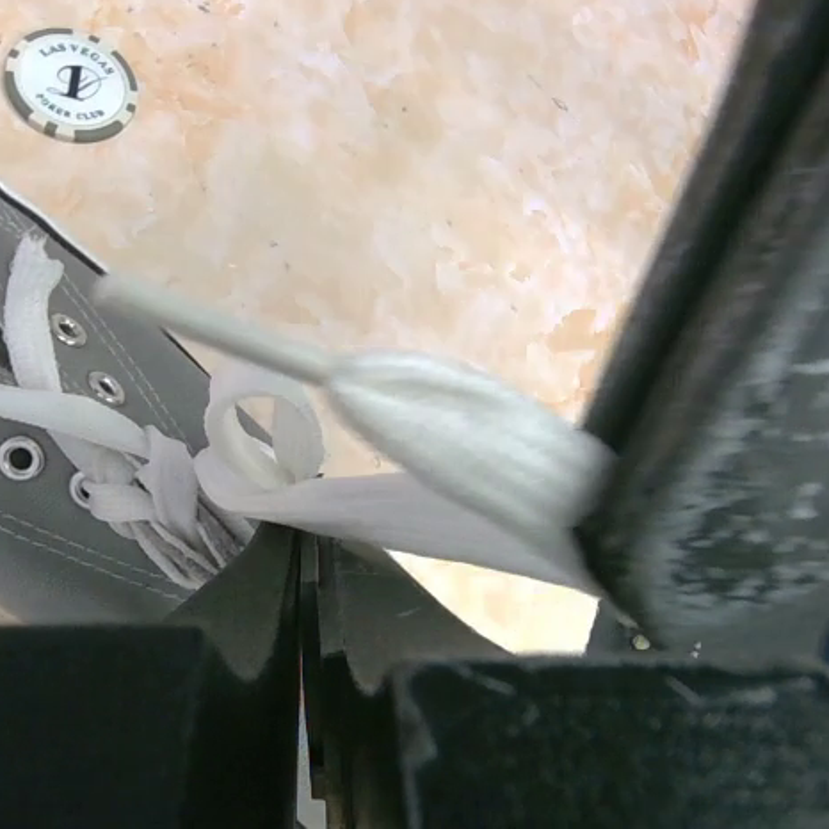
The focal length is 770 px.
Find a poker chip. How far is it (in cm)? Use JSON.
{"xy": [70, 84], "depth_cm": 23.8}
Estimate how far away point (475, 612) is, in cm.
24.2
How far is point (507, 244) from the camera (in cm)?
29.3
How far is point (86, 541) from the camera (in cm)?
16.1
